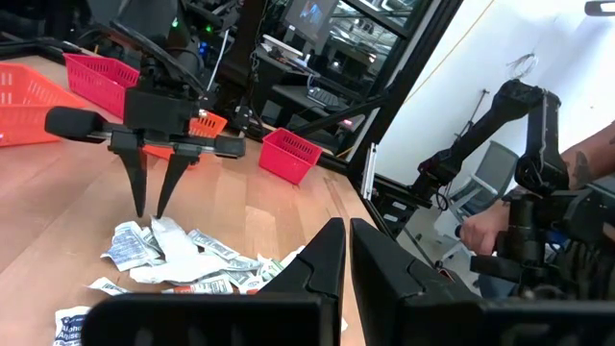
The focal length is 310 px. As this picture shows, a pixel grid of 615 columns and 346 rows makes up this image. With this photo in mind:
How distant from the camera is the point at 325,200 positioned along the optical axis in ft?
2.093

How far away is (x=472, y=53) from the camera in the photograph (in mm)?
2439

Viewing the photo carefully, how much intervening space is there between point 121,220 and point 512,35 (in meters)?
2.936

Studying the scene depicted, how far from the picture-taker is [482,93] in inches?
100.88

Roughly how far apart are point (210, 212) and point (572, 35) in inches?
122.96

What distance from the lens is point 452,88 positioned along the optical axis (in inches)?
100.72

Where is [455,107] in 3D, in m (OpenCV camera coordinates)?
(1.231, -0.584, 2.614)

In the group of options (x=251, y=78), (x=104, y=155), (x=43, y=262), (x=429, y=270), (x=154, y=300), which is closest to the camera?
(x=154, y=300)

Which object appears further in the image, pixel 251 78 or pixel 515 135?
pixel 515 135

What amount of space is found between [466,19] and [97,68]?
257.3cm

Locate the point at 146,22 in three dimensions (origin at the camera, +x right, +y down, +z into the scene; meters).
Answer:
(-0.135, -0.127, 0.254)

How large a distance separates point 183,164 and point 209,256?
0.328ft

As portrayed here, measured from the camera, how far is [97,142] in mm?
312

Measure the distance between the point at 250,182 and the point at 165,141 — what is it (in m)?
0.250

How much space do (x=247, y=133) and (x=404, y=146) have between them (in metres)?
2.226

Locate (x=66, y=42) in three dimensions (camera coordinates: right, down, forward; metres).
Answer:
(-0.567, -0.311, 0.716)

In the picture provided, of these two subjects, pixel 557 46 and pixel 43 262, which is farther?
pixel 557 46

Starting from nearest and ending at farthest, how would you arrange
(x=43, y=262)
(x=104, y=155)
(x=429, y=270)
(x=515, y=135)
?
(x=429, y=270) < (x=43, y=262) < (x=104, y=155) < (x=515, y=135)

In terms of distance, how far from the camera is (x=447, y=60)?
246.2 centimetres

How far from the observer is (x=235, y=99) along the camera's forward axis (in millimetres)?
703

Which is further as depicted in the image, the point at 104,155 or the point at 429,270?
the point at 104,155

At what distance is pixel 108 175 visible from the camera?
38.5 cm

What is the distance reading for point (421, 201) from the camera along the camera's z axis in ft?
3.284
